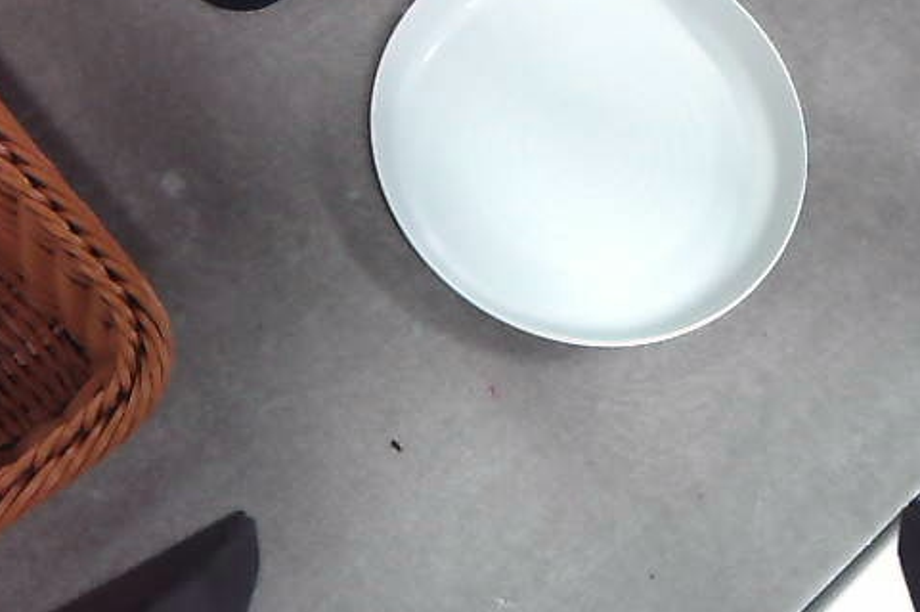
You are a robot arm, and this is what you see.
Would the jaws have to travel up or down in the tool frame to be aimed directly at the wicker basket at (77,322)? Down
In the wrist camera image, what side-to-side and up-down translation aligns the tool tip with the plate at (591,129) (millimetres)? 3 mm to the right, 17 mm up
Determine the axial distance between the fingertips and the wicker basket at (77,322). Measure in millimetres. 178 mm
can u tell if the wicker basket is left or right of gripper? Left
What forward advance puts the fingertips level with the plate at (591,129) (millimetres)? 284 mm
